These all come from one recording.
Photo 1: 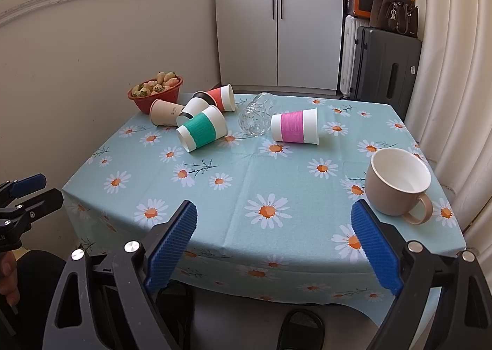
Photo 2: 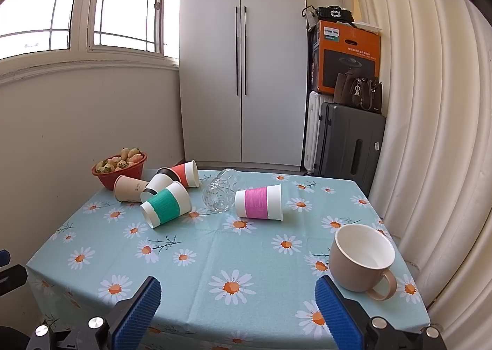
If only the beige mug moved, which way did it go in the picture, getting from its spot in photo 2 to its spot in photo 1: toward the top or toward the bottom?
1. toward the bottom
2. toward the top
2
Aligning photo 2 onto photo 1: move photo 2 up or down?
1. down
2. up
2
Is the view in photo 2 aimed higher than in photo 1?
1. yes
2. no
1
